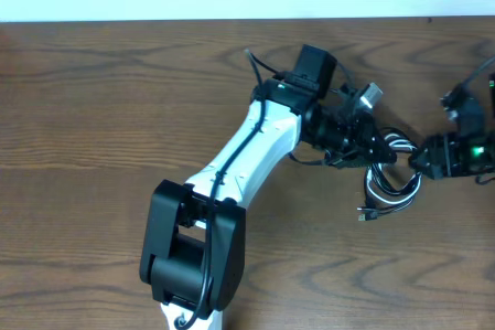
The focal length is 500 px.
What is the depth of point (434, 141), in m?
0.736
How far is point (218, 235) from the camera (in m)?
0.486
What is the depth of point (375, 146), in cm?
80.5
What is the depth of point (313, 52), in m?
0.696
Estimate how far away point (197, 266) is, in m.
0.515
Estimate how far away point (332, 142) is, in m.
0.740
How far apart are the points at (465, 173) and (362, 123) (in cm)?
16.9
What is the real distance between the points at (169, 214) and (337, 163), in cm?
34.8
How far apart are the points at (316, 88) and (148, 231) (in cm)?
31.1
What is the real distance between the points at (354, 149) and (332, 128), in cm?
4.5
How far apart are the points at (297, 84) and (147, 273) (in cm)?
32.8
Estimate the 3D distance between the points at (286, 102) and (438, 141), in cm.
24.6
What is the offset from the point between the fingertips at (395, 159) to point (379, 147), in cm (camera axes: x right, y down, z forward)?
-2.6, -1.9, -0.7
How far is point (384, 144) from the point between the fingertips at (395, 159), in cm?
3.6
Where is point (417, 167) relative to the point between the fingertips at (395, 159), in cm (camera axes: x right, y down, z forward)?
3.2, 1.4, -1.8
